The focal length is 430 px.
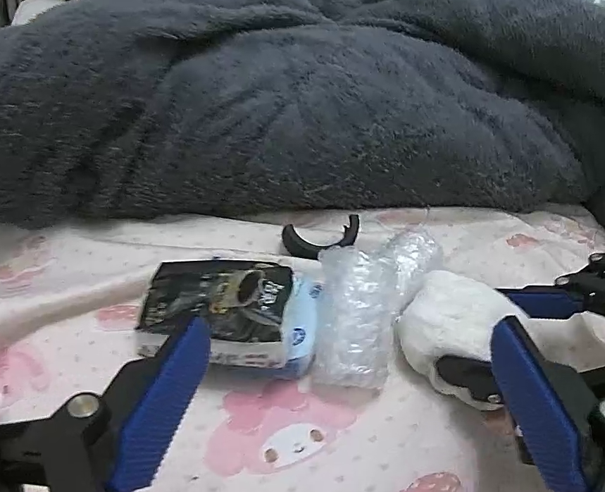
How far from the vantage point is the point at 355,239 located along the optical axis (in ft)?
0.90

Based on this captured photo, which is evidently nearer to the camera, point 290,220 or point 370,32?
point 290,220

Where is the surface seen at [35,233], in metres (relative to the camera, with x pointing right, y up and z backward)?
(-0.190, 0.004, -0.266)

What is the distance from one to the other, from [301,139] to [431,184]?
100mm

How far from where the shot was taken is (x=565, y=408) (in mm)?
74

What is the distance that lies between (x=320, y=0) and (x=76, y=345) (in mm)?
504

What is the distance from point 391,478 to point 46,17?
321 mm

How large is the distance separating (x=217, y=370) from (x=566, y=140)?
32.7 centimetres

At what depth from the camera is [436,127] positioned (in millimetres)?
289

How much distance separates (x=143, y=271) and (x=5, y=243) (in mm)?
133

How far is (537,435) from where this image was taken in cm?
8.0

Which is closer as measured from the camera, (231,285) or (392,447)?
(392,447)

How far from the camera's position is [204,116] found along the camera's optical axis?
0.27 meters

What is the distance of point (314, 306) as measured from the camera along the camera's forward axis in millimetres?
220

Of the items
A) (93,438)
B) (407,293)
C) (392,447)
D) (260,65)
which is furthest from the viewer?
(260,65)

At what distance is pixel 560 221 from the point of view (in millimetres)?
326

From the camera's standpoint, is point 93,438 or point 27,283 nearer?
point 93,438

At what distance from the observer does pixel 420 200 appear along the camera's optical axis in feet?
1.03

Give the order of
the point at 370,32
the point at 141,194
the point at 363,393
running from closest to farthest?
the point at 363,393, the point at 141,194, the point at 370,32

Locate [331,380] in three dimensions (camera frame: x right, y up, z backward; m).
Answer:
(0.012, -0.063, -0.196)

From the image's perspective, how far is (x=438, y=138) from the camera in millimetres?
288

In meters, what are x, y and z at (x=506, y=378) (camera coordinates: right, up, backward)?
(0.053, -0.036, -0.103)

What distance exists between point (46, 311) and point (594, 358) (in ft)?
1.08
